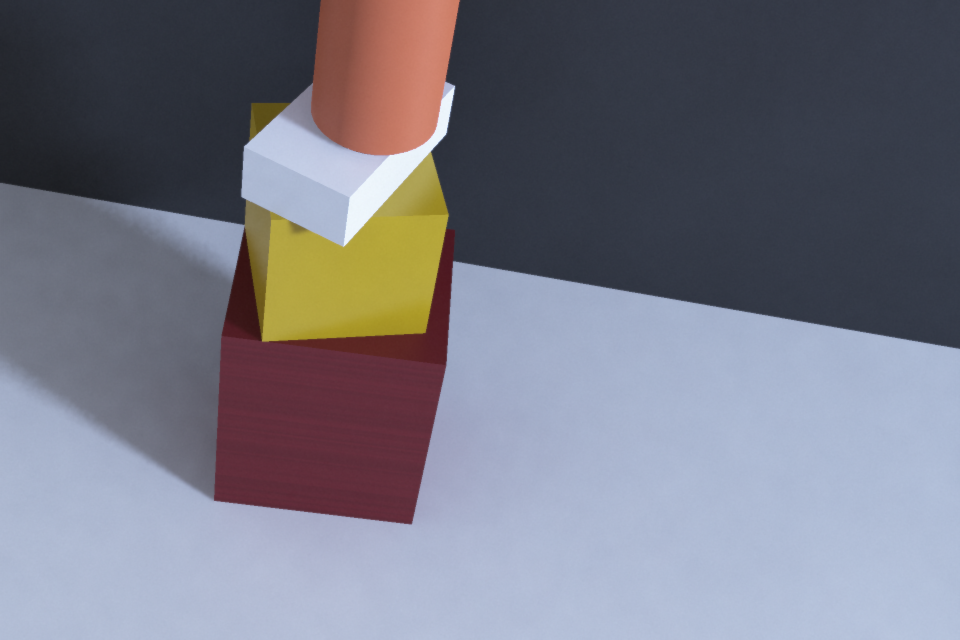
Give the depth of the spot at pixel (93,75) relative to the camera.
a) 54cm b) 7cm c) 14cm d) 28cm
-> a
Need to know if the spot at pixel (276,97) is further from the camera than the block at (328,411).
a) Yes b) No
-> a
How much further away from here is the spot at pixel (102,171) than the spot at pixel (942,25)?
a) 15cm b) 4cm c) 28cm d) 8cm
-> d
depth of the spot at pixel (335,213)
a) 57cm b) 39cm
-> b
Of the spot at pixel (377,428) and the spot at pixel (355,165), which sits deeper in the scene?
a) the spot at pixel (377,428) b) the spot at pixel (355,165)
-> a
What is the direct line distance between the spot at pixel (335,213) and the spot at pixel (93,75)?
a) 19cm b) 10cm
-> a
